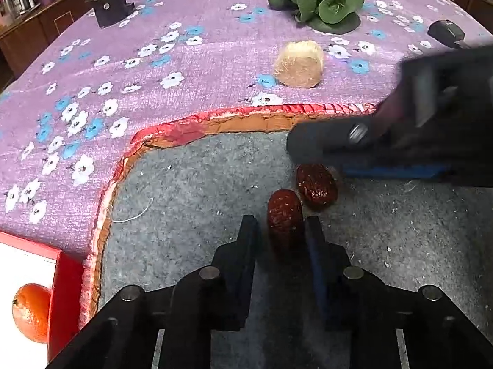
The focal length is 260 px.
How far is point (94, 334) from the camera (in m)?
0.047
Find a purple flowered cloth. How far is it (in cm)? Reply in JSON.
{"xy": [203, 38], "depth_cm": 26.0}
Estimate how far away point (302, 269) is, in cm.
12.0
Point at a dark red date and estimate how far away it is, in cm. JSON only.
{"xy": [316, 183], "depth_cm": 13.4}
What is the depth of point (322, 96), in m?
0.197
